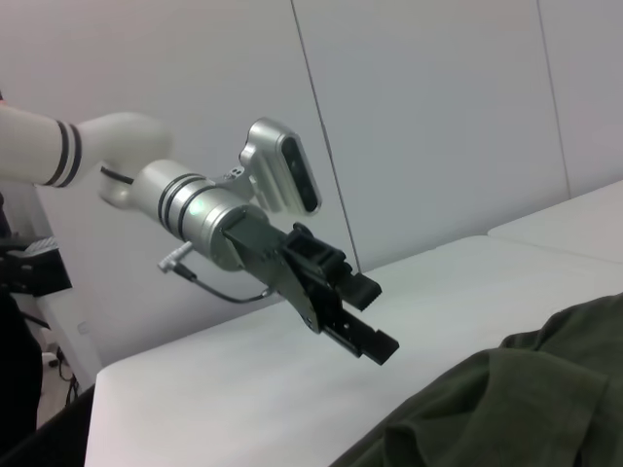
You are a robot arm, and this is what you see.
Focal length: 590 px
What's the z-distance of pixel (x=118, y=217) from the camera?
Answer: It's roughly 0.804 metres from the lens.
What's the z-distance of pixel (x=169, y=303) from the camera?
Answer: It's roughly 0.842 metres from the lens.
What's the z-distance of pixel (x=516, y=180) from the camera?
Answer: It's roughly 0.964 metres from the lens.
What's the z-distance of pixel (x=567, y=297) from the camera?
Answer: It's roughly 0.608 metres from the lens.
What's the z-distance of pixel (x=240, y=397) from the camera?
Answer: It's roughly 0.600 metres from the lens.
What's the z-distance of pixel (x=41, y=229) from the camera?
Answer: It's roughly 4.660 metres from the lens.
